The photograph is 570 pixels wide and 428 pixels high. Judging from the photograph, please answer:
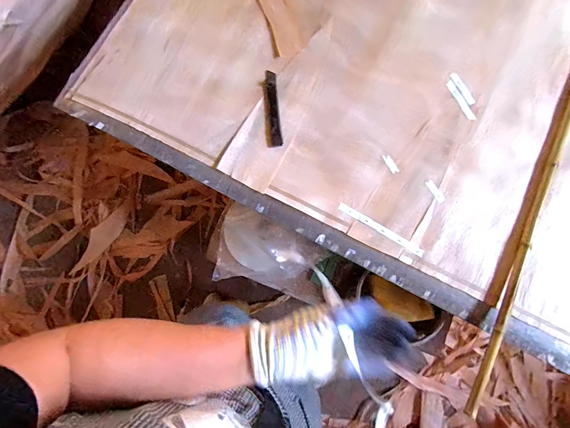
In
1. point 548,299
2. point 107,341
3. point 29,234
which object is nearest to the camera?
point 107,341

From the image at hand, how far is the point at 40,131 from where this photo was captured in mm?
1430

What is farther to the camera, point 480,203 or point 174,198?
point 174,198

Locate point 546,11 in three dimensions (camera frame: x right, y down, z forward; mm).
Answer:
(542, -420, 616)

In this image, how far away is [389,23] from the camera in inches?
23.71

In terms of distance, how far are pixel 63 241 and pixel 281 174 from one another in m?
1.37

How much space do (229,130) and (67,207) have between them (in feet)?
4.02

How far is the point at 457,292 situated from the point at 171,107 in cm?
62.8

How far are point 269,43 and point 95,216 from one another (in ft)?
4.16

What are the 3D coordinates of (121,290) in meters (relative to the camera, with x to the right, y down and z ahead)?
(-0.718, 0.334, 1.300)

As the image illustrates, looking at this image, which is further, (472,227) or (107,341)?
(472,227)

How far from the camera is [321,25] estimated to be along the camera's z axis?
1.964 feet

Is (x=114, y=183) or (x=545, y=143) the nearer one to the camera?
(x=545, y=143)

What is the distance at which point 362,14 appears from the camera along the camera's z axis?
607 millimetres

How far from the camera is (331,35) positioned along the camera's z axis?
0.59 m

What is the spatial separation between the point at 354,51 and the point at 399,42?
0.09 m

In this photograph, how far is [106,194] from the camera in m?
1.42

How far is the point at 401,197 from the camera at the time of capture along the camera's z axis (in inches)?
21.07

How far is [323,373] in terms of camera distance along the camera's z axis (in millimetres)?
326

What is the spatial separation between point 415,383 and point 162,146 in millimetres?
1285

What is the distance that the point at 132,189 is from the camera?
4.811 ft

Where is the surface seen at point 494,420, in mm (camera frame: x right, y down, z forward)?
(813, 803, 1154)

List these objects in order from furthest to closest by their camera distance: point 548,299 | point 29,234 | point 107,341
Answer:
point 29,234 > point 548,299 > point 107,341
